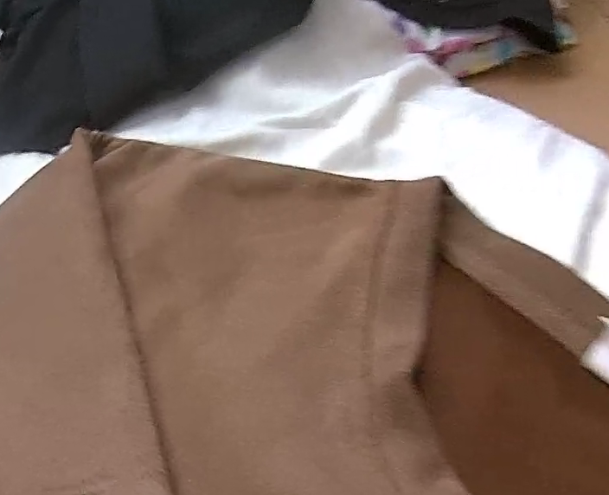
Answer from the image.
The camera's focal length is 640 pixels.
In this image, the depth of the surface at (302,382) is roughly 0.217m.
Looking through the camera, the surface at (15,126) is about 0.372m away.
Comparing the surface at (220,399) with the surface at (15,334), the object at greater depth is the surface at (15,334).
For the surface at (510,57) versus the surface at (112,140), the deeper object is the surface at (510,57).
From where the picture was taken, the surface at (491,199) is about 0.265m away.
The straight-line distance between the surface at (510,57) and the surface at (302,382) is 0.309m.
